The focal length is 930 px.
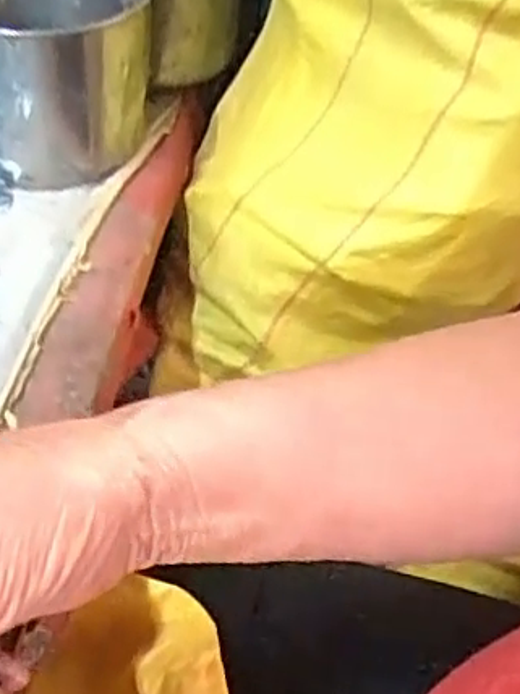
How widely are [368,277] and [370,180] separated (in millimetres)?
55

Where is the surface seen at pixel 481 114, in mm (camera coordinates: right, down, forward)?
(115, -119, 537)

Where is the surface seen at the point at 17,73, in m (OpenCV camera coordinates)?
(-0.131, -0.144, 0.517)

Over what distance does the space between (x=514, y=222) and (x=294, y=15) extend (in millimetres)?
176

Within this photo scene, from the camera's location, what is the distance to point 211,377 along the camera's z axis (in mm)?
625

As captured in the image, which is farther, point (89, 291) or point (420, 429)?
point (89, 291)

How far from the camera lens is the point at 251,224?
0.595 metres

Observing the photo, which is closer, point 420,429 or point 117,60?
point 420,429

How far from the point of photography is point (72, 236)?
1.734 ft

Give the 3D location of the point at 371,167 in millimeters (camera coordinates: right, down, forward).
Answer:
(63, -101, 575)

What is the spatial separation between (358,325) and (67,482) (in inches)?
15.24

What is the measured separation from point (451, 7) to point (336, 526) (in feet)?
1.047

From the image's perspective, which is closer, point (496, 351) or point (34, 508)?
point (34, 508)

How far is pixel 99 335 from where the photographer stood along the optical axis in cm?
48.5

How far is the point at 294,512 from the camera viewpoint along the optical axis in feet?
1.005

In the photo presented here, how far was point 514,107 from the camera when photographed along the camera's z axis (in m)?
0.537

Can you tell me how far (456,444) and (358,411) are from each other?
0.119ft

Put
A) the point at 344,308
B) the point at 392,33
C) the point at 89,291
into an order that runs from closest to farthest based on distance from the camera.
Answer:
the point at 89,291
the point at 392,33
the point at 344,308

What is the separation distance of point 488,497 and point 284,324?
300mm

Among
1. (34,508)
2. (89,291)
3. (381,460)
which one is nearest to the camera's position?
(34,508)

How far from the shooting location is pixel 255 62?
2.014 ft

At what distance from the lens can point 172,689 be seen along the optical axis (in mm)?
416

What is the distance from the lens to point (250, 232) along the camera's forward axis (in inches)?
23.48
